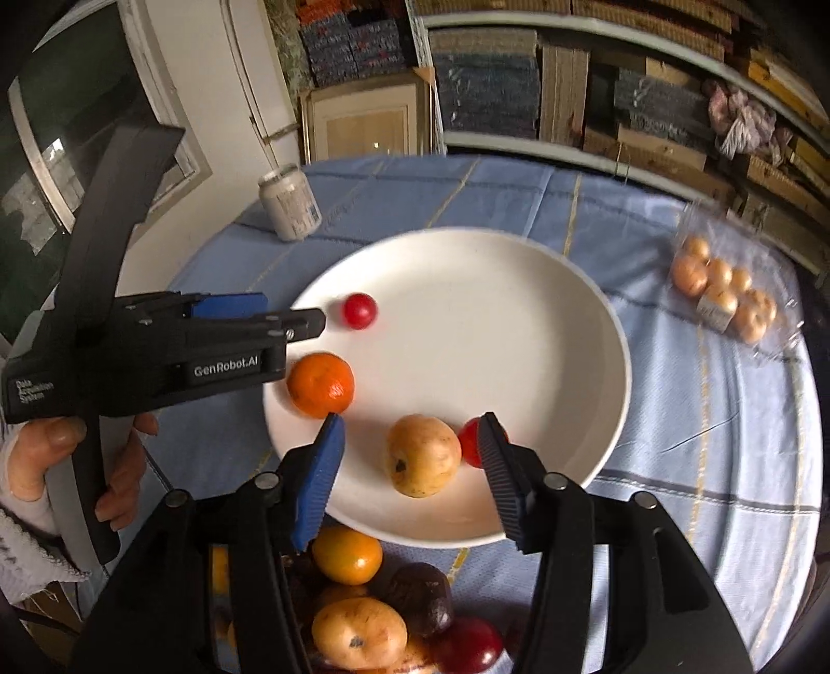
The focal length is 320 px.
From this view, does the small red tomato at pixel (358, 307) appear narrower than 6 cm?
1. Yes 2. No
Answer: 1
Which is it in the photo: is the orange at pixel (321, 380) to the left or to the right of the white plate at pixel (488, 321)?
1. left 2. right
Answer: 1
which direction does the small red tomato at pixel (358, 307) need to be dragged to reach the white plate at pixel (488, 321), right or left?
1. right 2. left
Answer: 1
